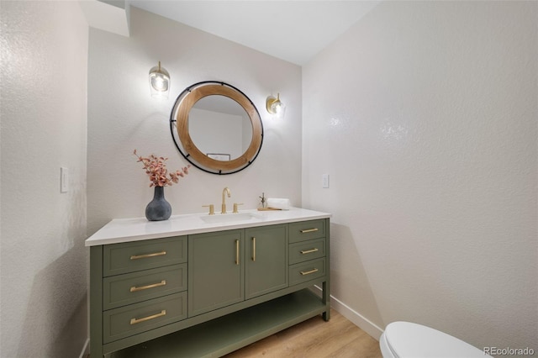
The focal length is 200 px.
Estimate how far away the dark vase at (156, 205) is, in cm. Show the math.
Endpoints: (158, 186), (158, 221)
Real size: about 24.3 cm
Size in the image = 221 - 186 = 35 px
Depth = focal length * real size / size in the image = 200 * 24.3 / 35 = 138.9 cm
